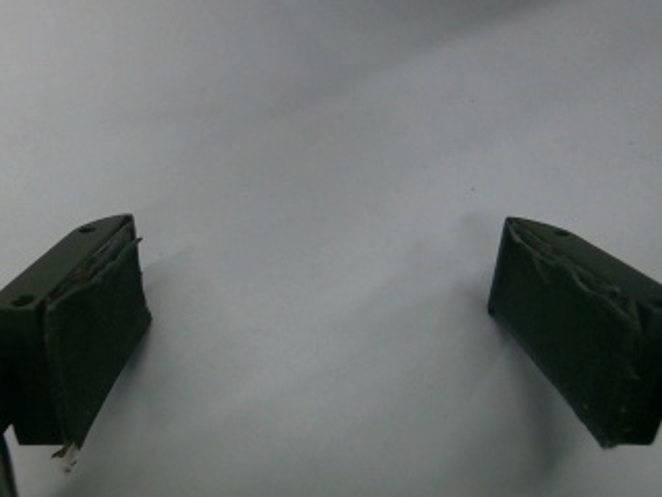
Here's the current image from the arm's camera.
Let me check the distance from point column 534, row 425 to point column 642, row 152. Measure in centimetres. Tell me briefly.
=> Just about 8.5 centimetres.
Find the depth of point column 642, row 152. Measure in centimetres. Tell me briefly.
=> Close to 13.2 centimetres.
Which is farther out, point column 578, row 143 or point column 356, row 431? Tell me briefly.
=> The more distant is point column 578, row 143.
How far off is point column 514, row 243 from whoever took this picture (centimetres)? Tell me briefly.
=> I'd say 8.6 centimetres.
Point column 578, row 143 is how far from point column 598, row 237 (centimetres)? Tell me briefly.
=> Close to 2.9 centimetres.
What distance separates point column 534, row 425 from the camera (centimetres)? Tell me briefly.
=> I'd estimate 9.7 centimetres.
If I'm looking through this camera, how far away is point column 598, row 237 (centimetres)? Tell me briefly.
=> The depth is 11.9 centimetres.
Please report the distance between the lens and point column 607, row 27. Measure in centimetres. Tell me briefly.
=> It's roughly 15.4 centimetres from the lens.
